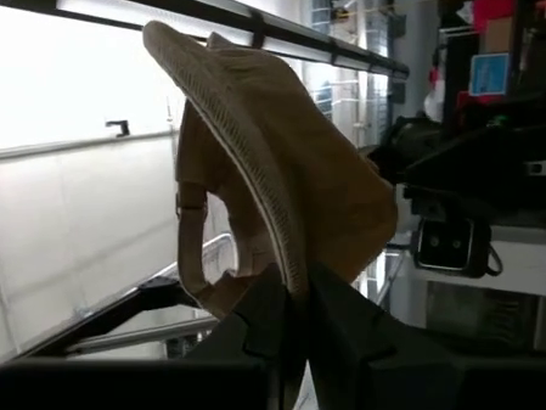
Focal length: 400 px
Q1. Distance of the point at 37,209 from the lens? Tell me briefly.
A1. 1.81 m, roughly.

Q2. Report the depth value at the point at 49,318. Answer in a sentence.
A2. It's 1.91 m away.

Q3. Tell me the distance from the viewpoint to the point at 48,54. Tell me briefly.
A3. Close to 1.80 m.

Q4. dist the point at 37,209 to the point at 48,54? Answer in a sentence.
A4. My estimate is 0.74 m.

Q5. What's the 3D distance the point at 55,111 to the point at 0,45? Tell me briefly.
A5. About 0.35 m.

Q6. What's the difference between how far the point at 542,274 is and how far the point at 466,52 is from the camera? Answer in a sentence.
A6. The point at 542,274 is 1.10 m farther back.

